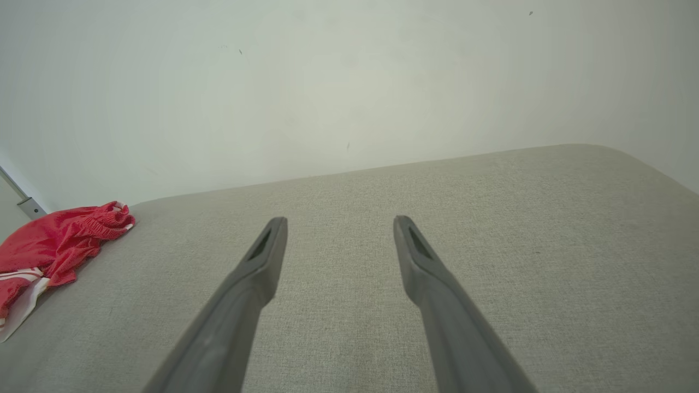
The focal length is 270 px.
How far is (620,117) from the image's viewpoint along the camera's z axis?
504 millimetres

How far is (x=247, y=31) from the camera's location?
1.693 ft

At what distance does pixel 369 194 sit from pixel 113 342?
35.2 cm

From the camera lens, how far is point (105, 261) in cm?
40.1

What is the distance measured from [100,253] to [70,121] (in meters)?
0.528

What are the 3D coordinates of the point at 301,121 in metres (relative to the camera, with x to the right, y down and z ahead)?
(-0.111, -0.216, 0.600)

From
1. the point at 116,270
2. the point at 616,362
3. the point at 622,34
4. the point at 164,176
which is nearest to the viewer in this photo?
the point at 616,362

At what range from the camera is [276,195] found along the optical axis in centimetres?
45.7

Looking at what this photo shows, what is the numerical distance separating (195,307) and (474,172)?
1.335 feet

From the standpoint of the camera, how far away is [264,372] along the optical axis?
221mm

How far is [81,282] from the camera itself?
0.372 meters

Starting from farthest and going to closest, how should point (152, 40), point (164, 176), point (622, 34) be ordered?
1. point (164, 176)
2. point (152, 40)
3. point (622, 34)

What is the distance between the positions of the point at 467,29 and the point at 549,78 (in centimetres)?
18.3

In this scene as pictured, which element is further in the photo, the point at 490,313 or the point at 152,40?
the point at 152,40

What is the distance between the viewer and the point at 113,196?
796 mm

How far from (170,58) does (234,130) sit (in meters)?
0.192

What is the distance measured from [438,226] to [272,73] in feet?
1.571

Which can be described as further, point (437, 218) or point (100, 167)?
point (100, 167)

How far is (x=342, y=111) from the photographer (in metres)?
0.577

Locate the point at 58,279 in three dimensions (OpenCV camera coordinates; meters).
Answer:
(-0.429, 0.091, 0.369)

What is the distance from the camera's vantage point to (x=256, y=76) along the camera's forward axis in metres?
0.560

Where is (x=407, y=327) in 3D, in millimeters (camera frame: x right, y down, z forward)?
(48, 94, 224)

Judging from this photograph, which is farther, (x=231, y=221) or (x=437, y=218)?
(x=231, y=221)
